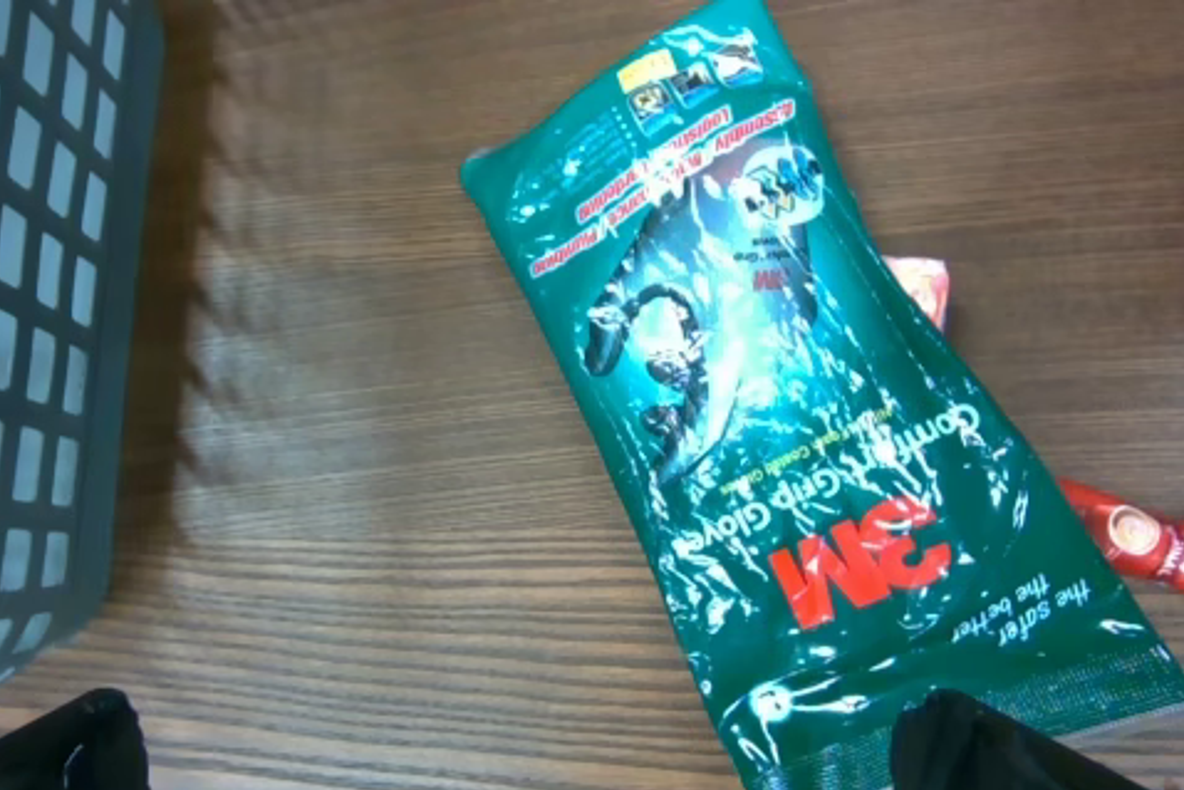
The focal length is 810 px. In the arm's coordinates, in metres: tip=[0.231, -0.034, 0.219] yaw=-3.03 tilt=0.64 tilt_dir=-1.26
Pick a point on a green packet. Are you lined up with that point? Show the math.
Green packet: pixel (880, 568)
Going straight down, the gripper lands at: (610, 631)
Offset right in the picture ≈ 0.093 m
Offset up in the picture ≈ 0.025 m
Picture right, in the arm's axes = (cos(yaw), sin(yaw)) = (cos(-3.03), sin(-3.03)) = (-0.994, -0.111)
Picture up, in the arm's axes = (-sin(yaw), cos(yaw)) = (0.111, -0.994)
Move = offset right · picture right + offset up · picture up = 0.093 · (-0.994, -0.111) + 0.025 · (0.111, -0.994) = (-0.090, -0.035) m
Goal = tip + move = (0.231, -0.034) + (-0.090, -0.035) = (0.141, -0.069) m
Length of the move = √((-0.090)² + (-0.035)²) = 0.097 m
Lined up (within 0.02 m)? 0.097 ≥ 0.02, so no
